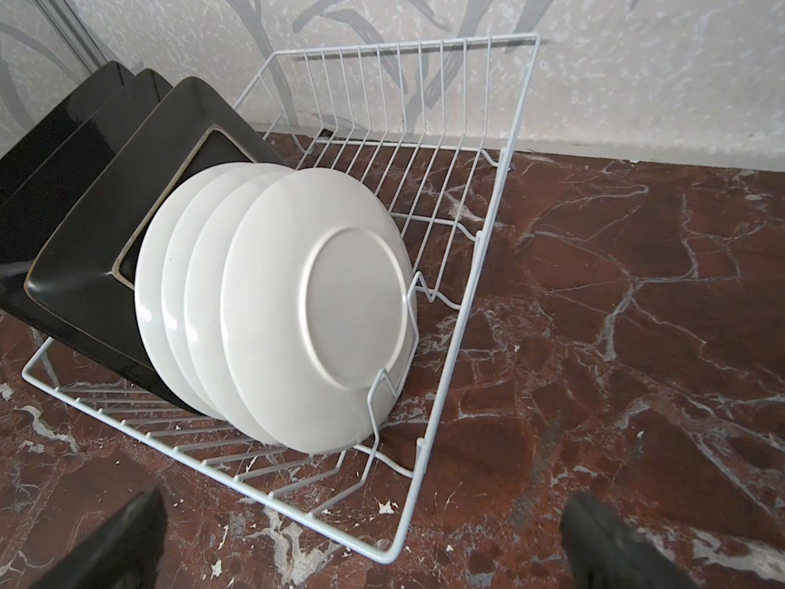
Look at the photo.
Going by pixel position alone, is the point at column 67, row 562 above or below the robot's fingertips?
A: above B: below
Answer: B
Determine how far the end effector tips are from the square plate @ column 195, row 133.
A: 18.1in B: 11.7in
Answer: B
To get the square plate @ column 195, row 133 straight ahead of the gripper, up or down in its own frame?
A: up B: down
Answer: A
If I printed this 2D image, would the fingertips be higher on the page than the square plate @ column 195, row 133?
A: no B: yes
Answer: A
